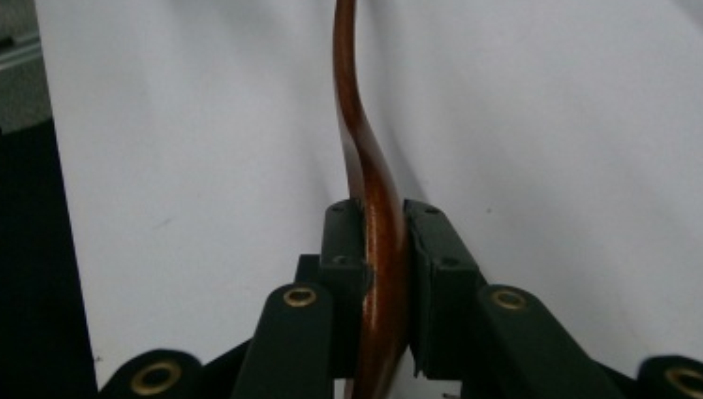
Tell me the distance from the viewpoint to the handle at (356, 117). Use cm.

10.0 cm

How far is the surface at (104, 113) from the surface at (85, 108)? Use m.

0.009 m

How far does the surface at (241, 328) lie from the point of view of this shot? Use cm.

12.3 cm

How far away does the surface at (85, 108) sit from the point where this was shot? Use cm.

15.7 cm

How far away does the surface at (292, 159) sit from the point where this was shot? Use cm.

14.4 cm

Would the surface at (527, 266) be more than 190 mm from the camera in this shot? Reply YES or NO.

NO

